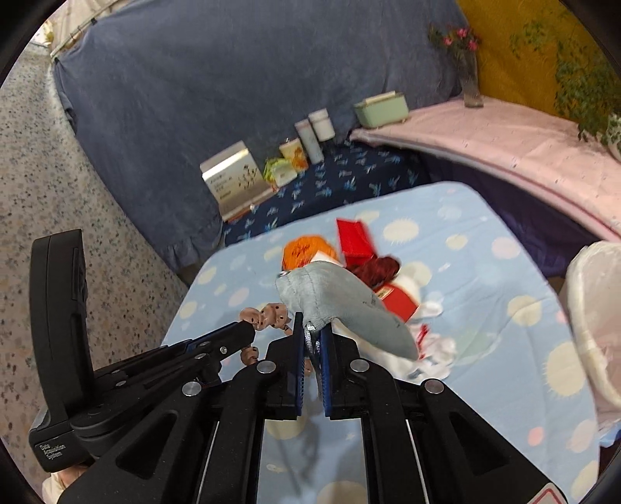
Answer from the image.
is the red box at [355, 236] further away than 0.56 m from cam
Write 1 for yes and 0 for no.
0
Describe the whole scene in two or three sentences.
A black two-fingered gripper is holding a pale grey-blue piece of fabric above a table covered with a light blue, polka-dotted cloth. Several colourful items, including red and orange ones, are piled on the table behind the fabric. In the background there are dark blue and pink cloths, a few containers, and some flowers and greenery near a yellow wall or drape.
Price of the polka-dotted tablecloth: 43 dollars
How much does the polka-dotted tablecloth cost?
The polka-dotted tablecloth costs 43 dollars.
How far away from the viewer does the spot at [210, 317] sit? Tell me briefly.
0.419 m or so.
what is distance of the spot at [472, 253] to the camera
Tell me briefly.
Roughly 0.282 m.
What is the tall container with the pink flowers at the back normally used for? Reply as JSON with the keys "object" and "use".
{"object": "vase", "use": "holding and displaying flowers"}
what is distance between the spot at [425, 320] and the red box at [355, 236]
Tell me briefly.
0.161 m
